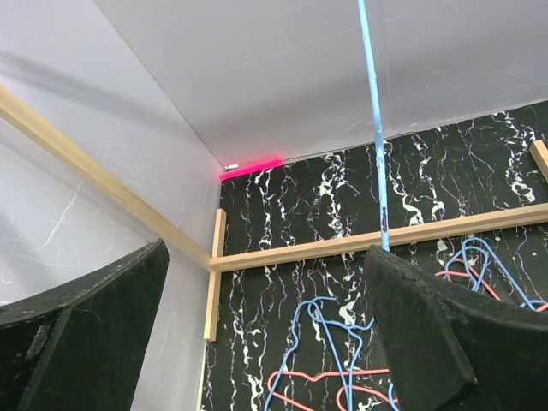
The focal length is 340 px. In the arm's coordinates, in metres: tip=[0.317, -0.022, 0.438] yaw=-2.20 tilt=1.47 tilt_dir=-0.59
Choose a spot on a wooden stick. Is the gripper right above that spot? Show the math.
Wooden stick: pixel (15, 111)
Going straight down, the gripper lands at: (367, 375)
Error right in the picture ≈ -0.269 m
Error up in the picture ≈ 0.196 m
Picture right, in the arm's axes = (cos(yaw), sin(yaw)) = (cos(-2.20), sin(-2.20)) = (-0.589, -0.808)
Picture up, in the arm's axes = (-sin(yaw), cos(yaw)) = (0.808, -0.589)
Move = error right · picture right + error up · picture up = -0.269 · (-0.589, -0.808) + 0.196 · (0.808, -0.589) = (0.317, 0.102) m
New position = tip + move = (0.317, -0.022) + (0.317, 0.102) = (0.634, 0.080) m
Distance to move = √(0.317² + 0.102²) = 0.333 m
Lined up (within 0.02 m)? 0.333 ≥ 0.02, so no
